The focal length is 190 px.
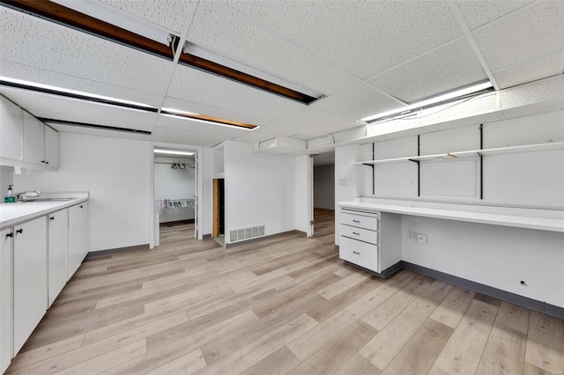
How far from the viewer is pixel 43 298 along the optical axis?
5.78ft

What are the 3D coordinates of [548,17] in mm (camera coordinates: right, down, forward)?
(1453, -929, 1058)

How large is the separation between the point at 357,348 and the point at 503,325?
142 cm

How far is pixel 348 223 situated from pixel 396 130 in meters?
1.46

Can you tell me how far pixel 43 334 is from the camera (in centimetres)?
163

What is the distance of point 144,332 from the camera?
1.68 m

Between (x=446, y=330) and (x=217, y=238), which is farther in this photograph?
(x=217, y=238)

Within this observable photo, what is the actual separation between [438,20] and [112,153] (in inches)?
188

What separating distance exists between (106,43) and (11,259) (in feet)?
5.21

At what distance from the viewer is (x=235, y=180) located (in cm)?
415

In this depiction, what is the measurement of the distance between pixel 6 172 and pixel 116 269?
196 cm

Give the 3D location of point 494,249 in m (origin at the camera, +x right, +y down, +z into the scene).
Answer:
(2.40, 0.70, 2.19)

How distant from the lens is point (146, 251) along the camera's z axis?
376 centimetres

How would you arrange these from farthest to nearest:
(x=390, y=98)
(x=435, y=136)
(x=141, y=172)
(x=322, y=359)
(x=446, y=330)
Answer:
1. (x=141, y=172)
2. (x=435, y=136)
3. (x=390, y=98)
4. (x=446, y=330)
5. (x=322, y=359)

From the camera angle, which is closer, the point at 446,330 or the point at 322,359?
the point at 322,359

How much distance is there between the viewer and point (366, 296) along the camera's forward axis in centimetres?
221

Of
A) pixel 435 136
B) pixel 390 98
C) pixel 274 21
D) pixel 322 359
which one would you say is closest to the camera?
pixel 274 21

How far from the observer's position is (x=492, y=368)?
1336 millimetres

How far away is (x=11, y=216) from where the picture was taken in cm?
137

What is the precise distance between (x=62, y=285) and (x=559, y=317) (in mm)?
5087

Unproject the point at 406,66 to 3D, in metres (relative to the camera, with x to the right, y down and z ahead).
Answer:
(0.99, -0.96, 1.53)

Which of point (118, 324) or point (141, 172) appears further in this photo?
point (141, 172)

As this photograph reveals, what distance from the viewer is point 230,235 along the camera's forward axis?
3986 millimetres
